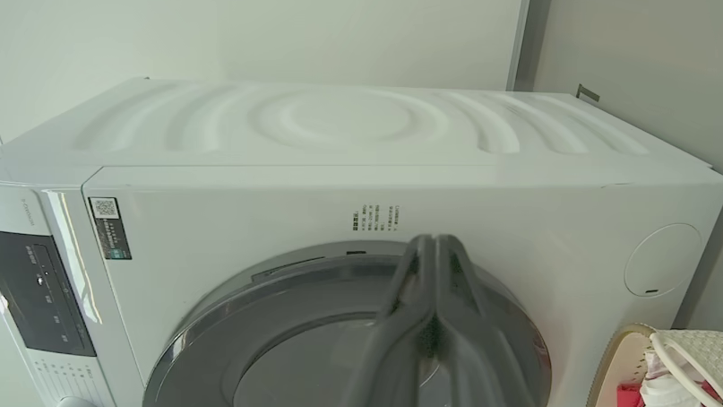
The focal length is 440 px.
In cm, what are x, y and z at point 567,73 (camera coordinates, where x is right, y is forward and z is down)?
(48.1, 100.6, -31.0)

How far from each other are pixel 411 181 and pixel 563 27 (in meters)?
0.746

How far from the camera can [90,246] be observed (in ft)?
1.483

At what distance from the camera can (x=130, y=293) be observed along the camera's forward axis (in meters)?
0.473

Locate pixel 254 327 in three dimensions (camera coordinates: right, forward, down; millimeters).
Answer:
(-110, 464, 127)

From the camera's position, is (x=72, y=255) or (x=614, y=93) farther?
(x=614, y=93)

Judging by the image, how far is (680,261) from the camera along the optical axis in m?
0.470

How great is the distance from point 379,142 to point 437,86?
20.39 inches

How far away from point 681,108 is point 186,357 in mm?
770

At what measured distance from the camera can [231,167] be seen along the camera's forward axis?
47.6 cm

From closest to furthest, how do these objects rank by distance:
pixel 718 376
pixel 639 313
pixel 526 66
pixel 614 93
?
pixel 718 376, pixel 639 313, pixel 614 93, pixel 526 66

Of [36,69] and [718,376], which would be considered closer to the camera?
[718,376]

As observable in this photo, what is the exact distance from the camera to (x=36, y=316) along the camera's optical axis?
1.599 ft

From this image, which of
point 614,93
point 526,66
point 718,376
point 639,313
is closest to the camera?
point 718,376

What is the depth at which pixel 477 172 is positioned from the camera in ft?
1.566

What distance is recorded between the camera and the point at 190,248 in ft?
1.524

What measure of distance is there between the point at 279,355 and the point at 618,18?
0.893 meters

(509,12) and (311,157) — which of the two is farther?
(509,12)

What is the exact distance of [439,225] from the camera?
45.9 cm

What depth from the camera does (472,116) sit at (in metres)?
0.702

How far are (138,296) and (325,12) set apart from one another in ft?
2.325

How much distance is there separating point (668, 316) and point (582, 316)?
0.117 m

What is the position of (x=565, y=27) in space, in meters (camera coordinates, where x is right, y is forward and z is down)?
(0.452, 0.960, -0.395)
